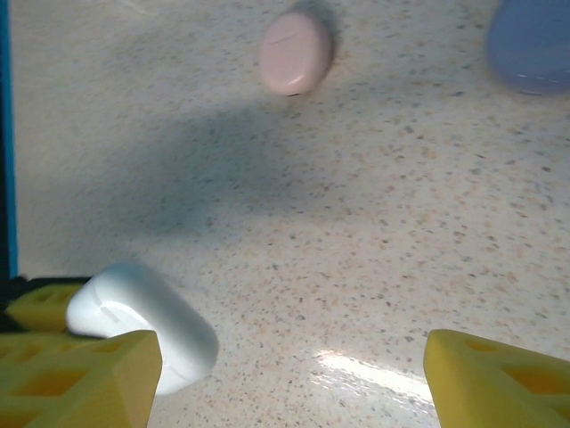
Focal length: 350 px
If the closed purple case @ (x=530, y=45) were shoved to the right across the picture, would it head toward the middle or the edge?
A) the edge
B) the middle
A

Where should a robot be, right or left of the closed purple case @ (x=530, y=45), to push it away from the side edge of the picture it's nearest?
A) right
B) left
A

